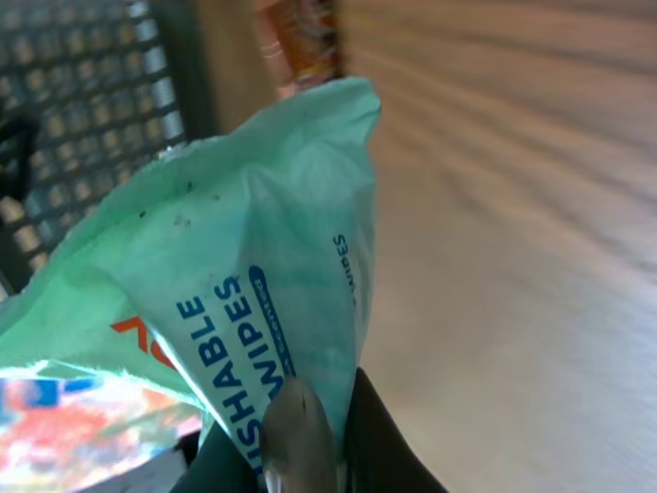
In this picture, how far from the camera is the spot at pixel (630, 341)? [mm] 138 mm from the camera.
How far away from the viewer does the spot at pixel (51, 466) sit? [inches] It's 48 in away.
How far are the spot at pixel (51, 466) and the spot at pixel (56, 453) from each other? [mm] Roughly 44 mm.
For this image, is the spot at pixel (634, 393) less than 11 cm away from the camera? nope
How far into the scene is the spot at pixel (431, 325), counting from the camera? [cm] Estimated at 24 cm.
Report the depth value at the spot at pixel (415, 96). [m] Looks like 0.18 m.
